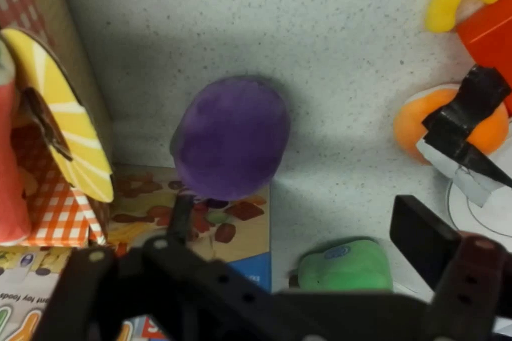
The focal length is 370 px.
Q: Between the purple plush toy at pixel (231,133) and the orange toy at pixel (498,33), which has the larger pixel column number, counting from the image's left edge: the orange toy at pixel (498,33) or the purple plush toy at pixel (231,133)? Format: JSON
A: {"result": "the orange toy"}
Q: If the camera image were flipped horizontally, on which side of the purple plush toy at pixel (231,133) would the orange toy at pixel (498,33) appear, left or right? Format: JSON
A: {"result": "left"}
